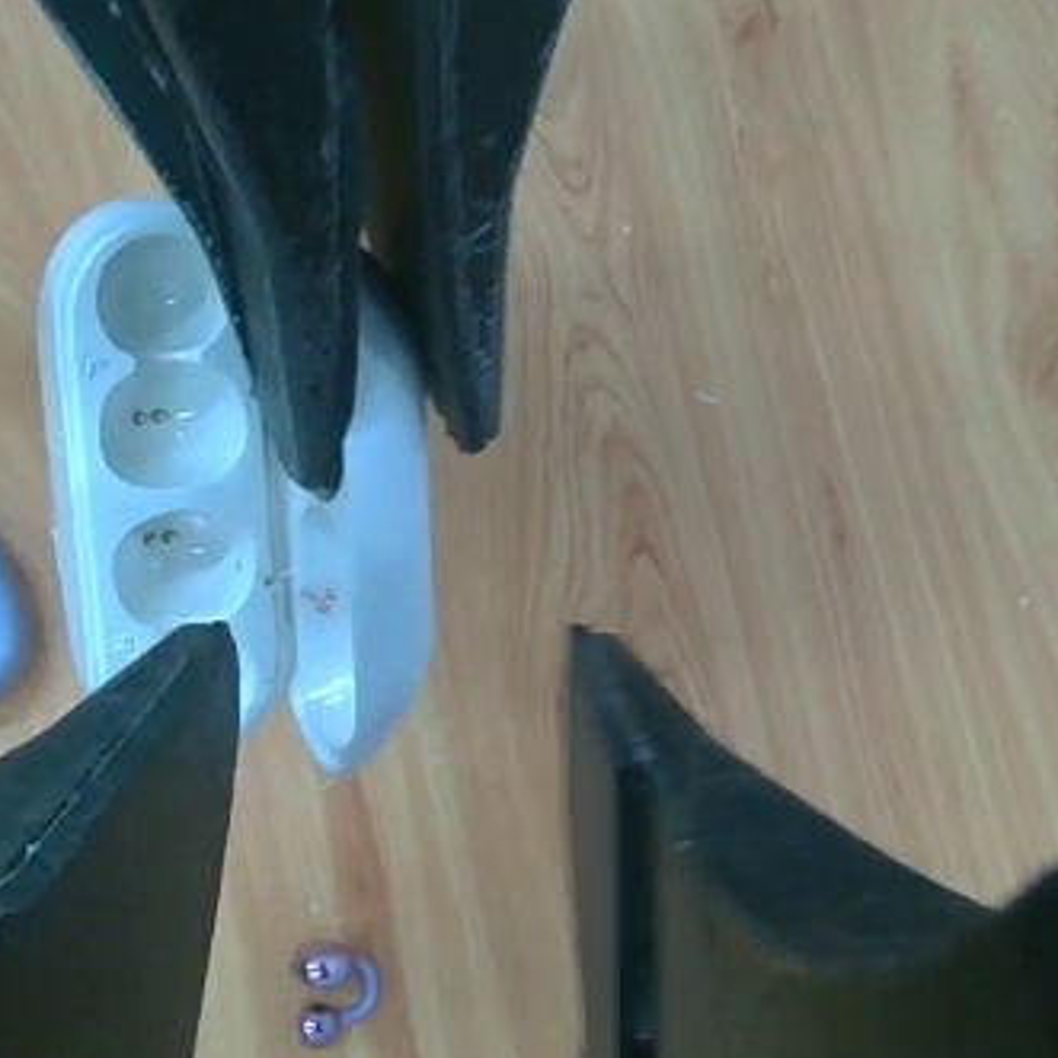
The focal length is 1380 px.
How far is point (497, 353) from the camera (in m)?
0.14
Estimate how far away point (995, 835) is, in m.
0.44
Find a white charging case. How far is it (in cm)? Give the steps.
Position in the image: (196, 538)
Edge pixels: (55, 494), (425, 482)
Span in the image = √((425 - 55)² + (494 - 482)²) = 370 px
Physical span ≈ 4.1 cm
Depth = focal length × physical span / span in the image = 1380 × 4.1 / 370 = 15.3 cm
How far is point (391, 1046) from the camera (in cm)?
40.1
